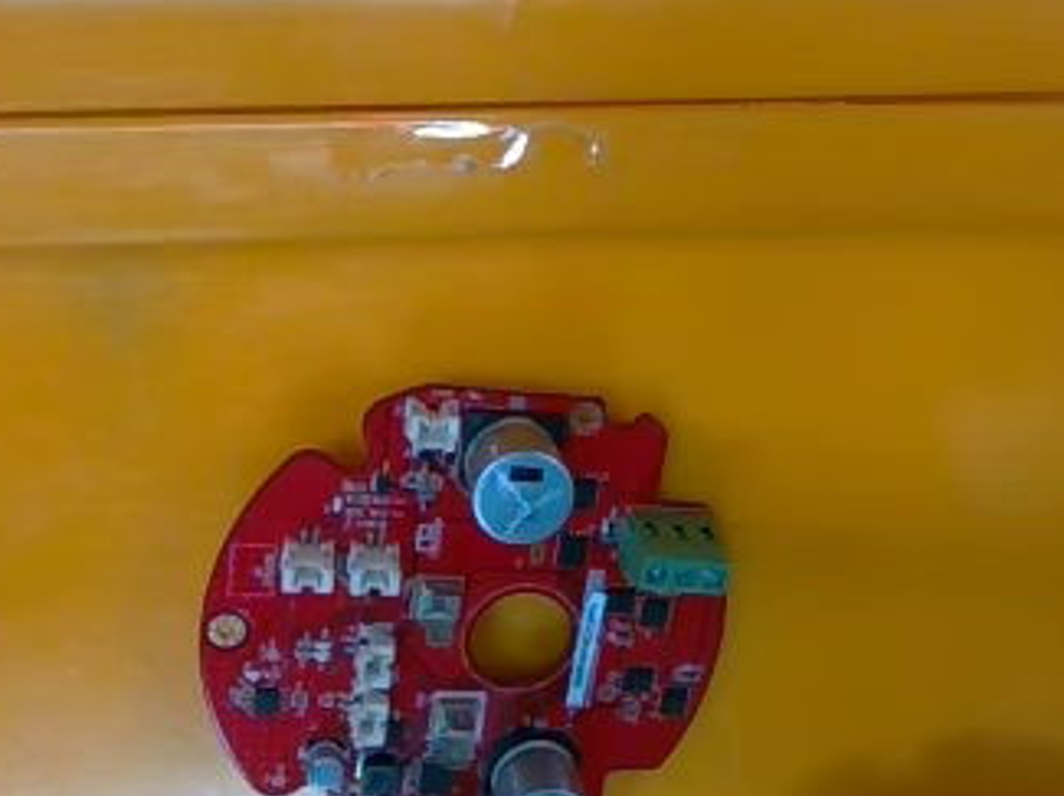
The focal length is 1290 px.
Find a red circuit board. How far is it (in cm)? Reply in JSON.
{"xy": [273, 676], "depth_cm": 22.1}
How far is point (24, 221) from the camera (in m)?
0.15
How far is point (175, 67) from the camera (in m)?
0.14
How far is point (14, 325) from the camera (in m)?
0.22
